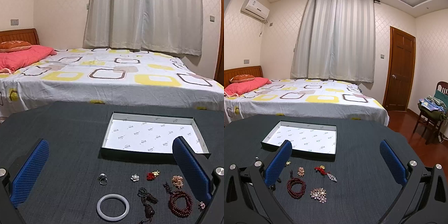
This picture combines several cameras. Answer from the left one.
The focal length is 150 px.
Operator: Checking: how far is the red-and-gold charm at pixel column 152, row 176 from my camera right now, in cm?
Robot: ~36 centimetres
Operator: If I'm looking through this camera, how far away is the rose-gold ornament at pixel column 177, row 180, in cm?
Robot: ~34 centimetres
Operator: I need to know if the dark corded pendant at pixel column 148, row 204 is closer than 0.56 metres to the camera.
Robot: Yes
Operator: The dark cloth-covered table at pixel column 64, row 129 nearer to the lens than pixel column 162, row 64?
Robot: Yes
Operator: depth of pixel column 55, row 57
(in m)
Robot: ~1.53 metres
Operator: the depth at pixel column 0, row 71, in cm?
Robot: ~96 centimetres
